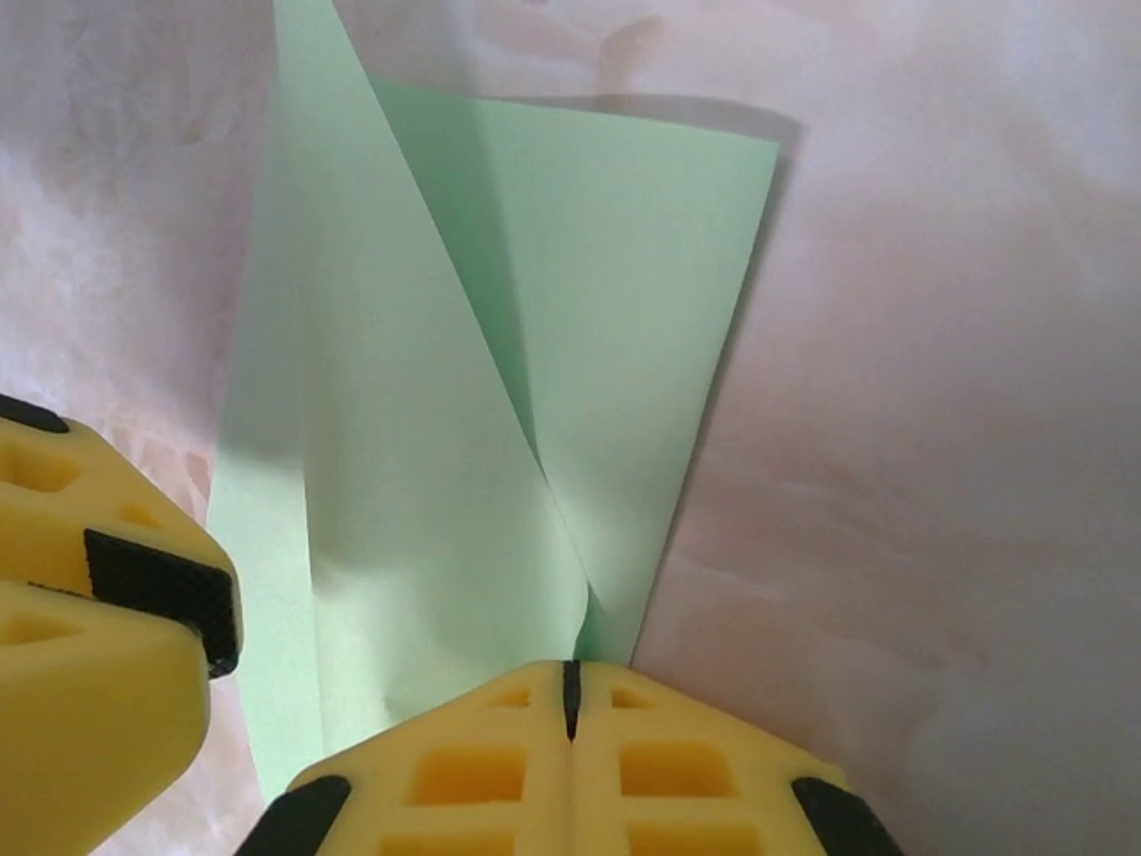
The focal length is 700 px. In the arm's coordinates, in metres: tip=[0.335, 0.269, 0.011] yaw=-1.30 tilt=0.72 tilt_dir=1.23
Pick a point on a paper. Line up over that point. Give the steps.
Paper: at (512, 277)
Going straight down, the gripper lands at: (585, 694)
Error right in the picture ≈ -0.011 m
Error up in the picture ≈ 0.057 m
Picture right, in the arm's axes = (cos(yaw), sin(yaw)) = (cos(-1.30), sin(-1.30)) = (0.267, -0.964)
Picture up, in the arm's axes = (-sin(yaw), cos(yaw)) = (0.964, 0.267)
Move = error right × picture right + error up × picture up = -0.011 × (0.267, -0.964) + 0.057 × (0.964, 0.267) = (0.052, 0.026) m
Goal = tip + move = (0.335, 0.269) + (0.052, 0.026) = (0.387, 0.295) m
Length of the move = √(0.052² + 0.026²) = 0.058 m
Lined up before moving (within 0.02 m)? 0.058 ≥ 0.02, so no
